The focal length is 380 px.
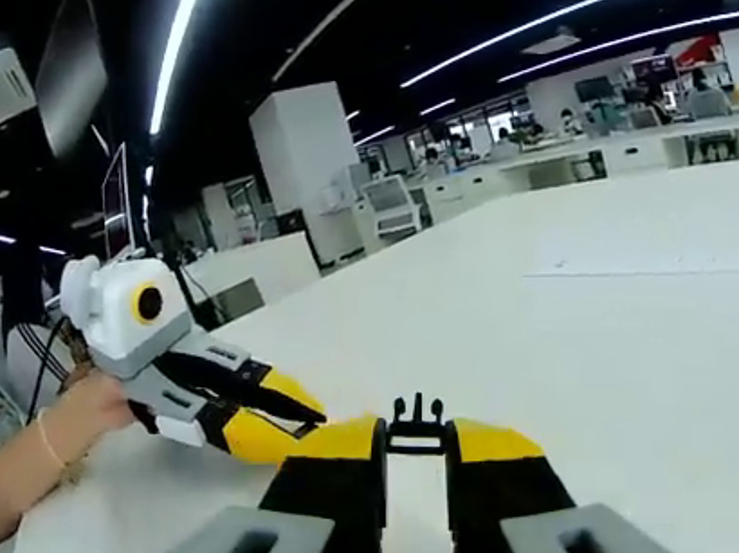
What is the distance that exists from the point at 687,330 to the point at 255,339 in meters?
0.49

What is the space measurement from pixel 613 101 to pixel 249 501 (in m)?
5.68

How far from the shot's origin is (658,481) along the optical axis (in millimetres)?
105

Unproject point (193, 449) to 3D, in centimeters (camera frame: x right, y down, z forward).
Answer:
(-14.9, 14.3, 26.8)

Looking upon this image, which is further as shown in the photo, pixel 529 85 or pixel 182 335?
pixel 529 85

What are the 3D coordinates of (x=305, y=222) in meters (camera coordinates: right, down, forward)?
(-0.868, -0.717, 5.029)

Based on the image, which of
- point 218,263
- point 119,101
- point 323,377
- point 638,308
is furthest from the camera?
point 119,101

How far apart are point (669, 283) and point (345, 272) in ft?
1.86

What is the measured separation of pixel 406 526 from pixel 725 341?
8.24 inches

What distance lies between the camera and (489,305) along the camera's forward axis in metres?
0.35

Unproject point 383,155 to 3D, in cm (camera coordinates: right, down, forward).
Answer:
(16.7, -169.7, 515.8)

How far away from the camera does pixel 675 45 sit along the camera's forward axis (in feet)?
10.67

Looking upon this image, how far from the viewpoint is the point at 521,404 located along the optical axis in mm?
198

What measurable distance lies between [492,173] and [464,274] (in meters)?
2.41

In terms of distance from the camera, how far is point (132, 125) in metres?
3.79

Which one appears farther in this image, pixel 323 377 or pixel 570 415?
pixel 323 377

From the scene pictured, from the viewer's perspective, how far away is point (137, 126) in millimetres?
3875

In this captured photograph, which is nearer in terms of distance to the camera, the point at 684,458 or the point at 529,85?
the point at 684,458

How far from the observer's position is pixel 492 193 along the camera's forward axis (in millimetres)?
2660

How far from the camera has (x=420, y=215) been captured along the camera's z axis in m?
3.39

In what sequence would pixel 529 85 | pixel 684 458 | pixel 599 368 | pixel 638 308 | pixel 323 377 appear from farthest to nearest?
pixel 529 85
pixel 323 377
pixel 638 308
pixel 599 368
pixel 684 458

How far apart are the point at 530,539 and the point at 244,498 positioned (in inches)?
7.85

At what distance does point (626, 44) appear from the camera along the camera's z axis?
365.6cm
